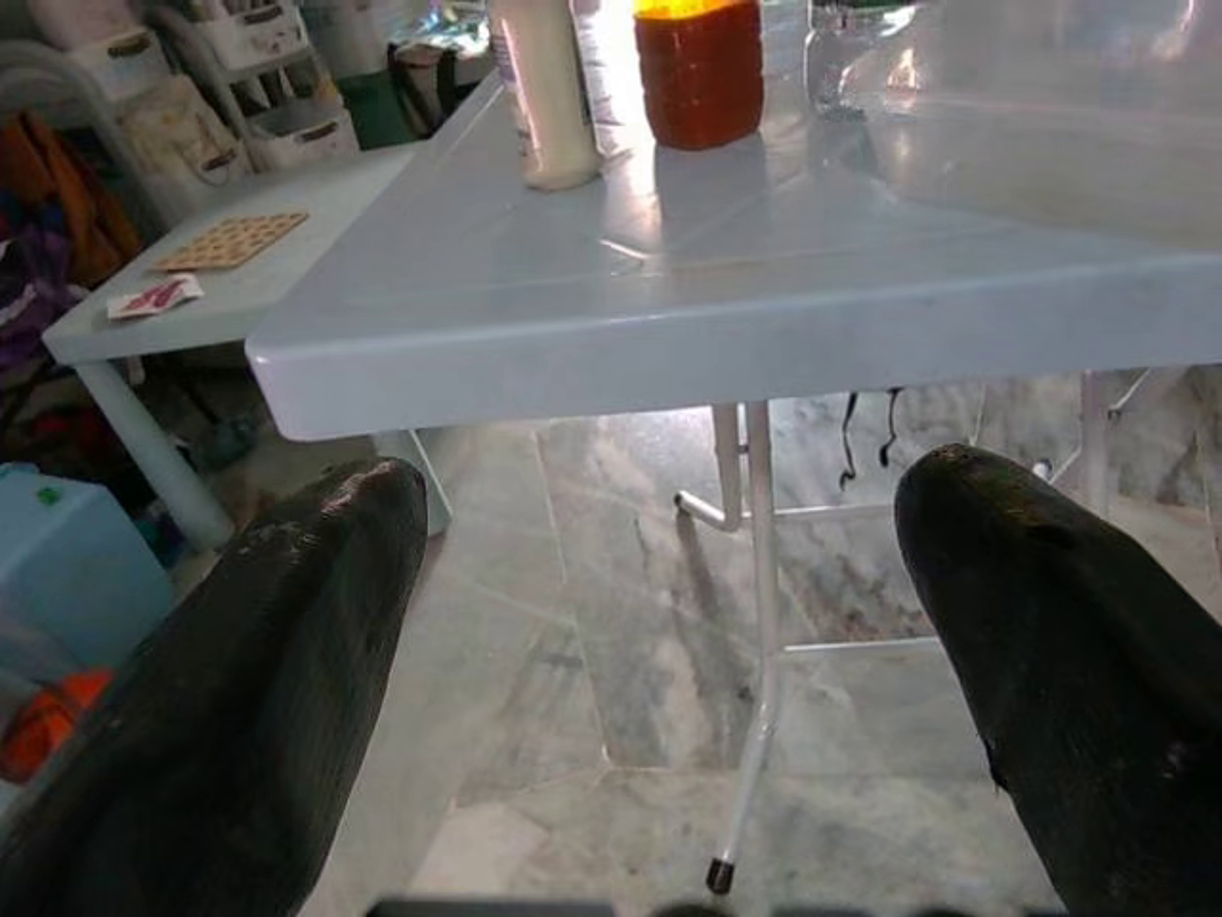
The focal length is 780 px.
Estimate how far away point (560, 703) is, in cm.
104.4
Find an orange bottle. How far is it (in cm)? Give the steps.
Location: (697, 46)
Edge pixels: (642, 76), (760, 69)
Size in the image = √((760 - 642)² + (76 - 69)²) = 118 px
Real size ≈ 6.3 cm
Distance from the camera = focal length × real size / size in the image = 780 × 6.3 / 118 = 41.6 cm
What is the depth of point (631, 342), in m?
0.29
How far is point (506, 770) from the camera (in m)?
0.98
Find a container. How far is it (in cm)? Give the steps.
Location: (531, 29)
Edge pixels: (513, 98), (583, 81)
Size in the image = √((583 - 513)² + (98 - 81)²) = 72 px
Real size ≈ 3.6 cm
Distance from the camera = focal length × real size / size in the image = 780 × 3.6 / 72 = 39.0 cm
